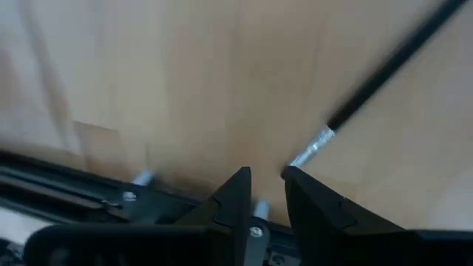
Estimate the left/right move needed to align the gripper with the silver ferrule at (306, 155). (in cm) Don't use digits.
Right: four centimetres

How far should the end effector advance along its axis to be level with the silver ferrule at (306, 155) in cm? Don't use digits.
Five centimetres

